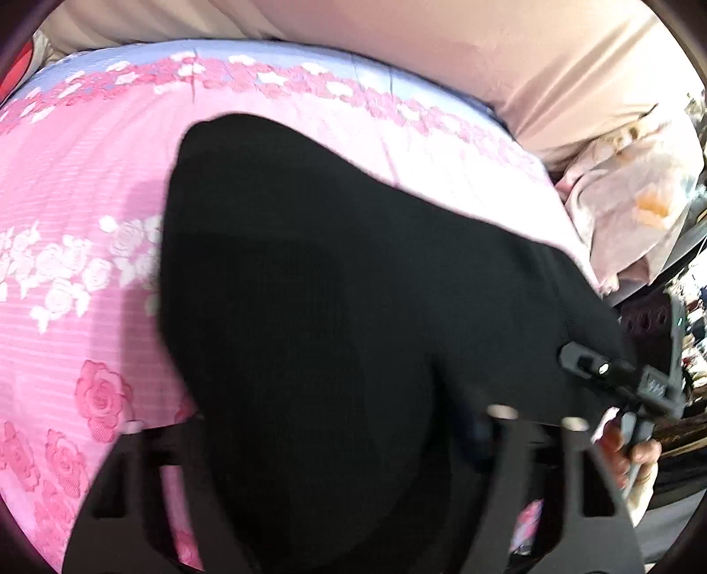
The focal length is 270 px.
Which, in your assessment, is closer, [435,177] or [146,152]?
[146,152]

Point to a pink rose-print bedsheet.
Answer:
(66,199)

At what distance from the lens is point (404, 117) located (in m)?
0.304

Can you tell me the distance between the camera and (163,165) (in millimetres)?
142

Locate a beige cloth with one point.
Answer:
(486, 53)

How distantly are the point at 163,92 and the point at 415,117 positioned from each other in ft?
1.044

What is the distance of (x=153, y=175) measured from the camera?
136 mm

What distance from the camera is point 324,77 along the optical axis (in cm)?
28.2

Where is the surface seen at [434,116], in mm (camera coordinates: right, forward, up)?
(128, 348, 268)

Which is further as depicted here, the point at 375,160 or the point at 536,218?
the point at 536,218

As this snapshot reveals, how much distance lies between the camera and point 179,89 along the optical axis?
0.583ft

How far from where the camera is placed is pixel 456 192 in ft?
0.847

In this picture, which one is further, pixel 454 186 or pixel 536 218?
pixel 536 218

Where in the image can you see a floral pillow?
(641, 208)

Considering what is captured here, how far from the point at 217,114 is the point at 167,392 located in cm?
22.1

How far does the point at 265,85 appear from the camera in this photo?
0.226m

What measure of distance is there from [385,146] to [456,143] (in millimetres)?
157

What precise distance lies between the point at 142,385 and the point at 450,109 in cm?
55.4

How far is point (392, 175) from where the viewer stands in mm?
224

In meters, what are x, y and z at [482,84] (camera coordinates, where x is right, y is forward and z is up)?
(0.252, 0.368, 0.395)
